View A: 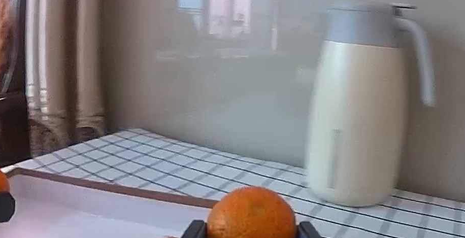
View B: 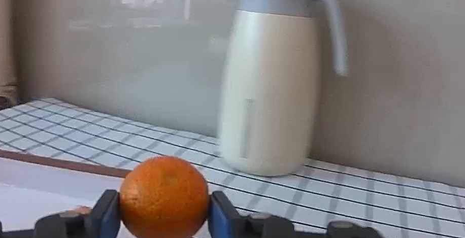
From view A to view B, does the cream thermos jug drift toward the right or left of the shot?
left
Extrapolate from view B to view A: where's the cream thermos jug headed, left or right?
right
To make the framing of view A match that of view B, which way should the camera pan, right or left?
right
